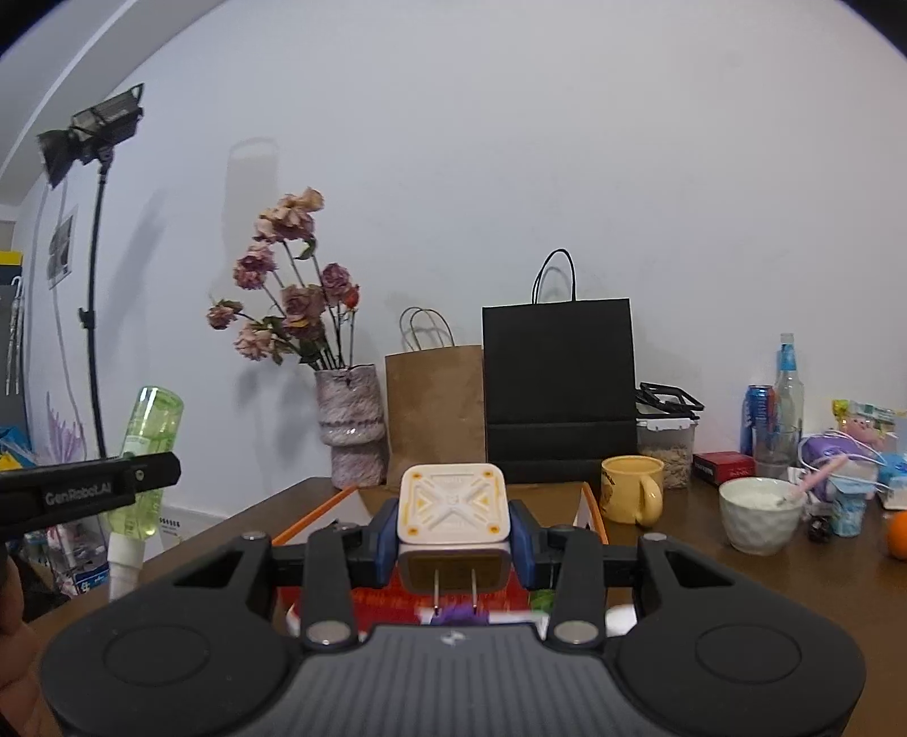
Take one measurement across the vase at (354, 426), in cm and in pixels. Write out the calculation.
Actual span ≈ 12.7 cm
Endpoints: (320, 431), (384, 423)
Span in pixels = √((384 - 320)² + (431 - 423)²) = 64 px
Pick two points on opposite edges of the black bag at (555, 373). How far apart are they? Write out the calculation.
Actual span ≈ 25.3 cm
Endpoints: (484, 376), (633, 371)
Span in pixels = √((633 - 484)² + (376 - 371)²) = 149 px
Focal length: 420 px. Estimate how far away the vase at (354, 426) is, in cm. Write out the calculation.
Distance from the camera = focal length × actual span / span in pixels = 420 × 12.7 / 64 = 83.3 cm
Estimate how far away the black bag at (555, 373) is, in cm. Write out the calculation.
Distance from the camera = focal length × actual span / span in pixels = 420 × 25.3 / 149 = 71.3 cm
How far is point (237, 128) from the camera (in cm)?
91.2
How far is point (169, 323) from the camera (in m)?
1.05
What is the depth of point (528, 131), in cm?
72.9
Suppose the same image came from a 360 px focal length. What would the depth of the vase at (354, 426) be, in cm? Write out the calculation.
Distance from the camera = focal length × actual span / span in pixels = 360 × 12.7 / 64 = 71.4 cm
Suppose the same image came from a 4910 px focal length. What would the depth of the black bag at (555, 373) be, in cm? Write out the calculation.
Distance from the camera = focal length × actual span / span in pixels = 4910 × 25.3 / 149 = 833.7 cm
